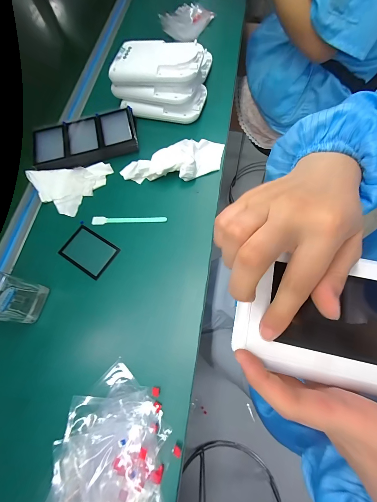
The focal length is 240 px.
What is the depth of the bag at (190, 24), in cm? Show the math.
Endpoints: (158, 16), (214, 16)
Physical span: about 12.9 cm
Span in the image = 214 - 158 = 56 px
Depth = focal length * physical span / span in the image = 240 * 12.9 / 56 = 55.3 cm
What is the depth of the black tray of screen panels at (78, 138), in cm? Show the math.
Endpoints: (33, 154), (136, 129)
Physical span: about 19.1 cm
Span in the image = sqrt((136 - 33)^2 + (154 - 129)^2) = 106 px
Depth = focal length * physical span / span in the image = 240 * 19.1 / 106 = 43.2 cm
